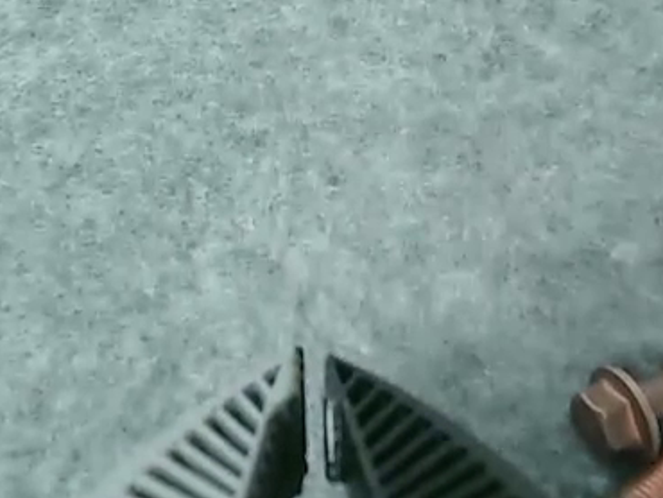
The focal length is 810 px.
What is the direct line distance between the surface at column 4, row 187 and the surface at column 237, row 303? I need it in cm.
6.4 centimeters

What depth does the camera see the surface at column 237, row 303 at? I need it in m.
0.177 meters

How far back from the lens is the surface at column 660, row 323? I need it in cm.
16.6 centimeters

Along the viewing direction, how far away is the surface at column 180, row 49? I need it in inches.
8.2 inches

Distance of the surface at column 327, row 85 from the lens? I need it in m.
0.201 meters

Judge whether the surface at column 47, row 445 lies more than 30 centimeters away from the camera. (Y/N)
N

